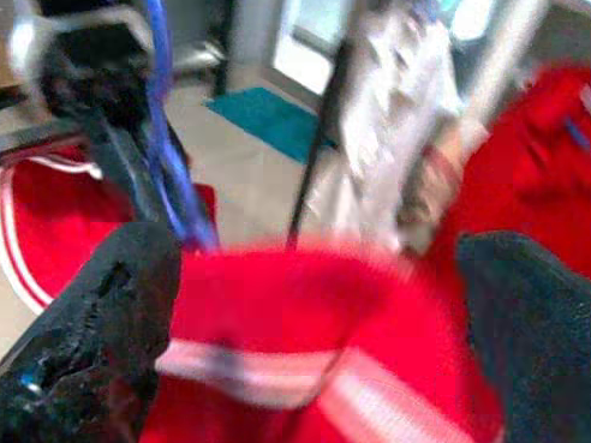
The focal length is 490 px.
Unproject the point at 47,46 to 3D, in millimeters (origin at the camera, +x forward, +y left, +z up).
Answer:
(205, 109, 77)

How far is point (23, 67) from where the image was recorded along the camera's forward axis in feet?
0.694

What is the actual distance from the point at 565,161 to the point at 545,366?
61.1 cm

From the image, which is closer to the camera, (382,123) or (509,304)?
(509,304)

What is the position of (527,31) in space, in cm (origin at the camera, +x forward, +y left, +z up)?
(97.5, -47.2, 38.6)

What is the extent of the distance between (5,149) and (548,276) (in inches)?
8.97

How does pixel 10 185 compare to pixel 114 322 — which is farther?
pixel 10 185

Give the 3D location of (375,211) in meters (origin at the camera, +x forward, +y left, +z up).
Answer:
(0.711, -0.116, 0.014)

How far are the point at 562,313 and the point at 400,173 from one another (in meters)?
0.582

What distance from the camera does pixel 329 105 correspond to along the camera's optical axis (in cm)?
79.1

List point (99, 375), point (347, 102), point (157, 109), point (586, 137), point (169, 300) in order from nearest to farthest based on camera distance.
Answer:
point (99, 375), point (169, 300), point (157, 109), point (586, 137), point (347, 102)

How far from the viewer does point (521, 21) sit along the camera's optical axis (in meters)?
0.971

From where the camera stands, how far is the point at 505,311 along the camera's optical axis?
0.279 ft

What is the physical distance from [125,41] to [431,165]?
1.400 feet

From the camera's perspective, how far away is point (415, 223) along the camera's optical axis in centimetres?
62.1

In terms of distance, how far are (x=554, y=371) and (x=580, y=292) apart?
13 mm

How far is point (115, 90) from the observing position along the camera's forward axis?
0.213 meters

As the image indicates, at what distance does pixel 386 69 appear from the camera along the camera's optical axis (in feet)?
2.373

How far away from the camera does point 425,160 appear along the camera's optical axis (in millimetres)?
569

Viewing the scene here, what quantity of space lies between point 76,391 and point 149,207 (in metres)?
0.157

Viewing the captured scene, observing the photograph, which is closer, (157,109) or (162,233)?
(162,233)

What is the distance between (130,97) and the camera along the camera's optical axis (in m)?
0.218

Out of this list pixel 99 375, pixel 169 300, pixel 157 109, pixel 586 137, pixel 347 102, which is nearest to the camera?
pixel 99 375
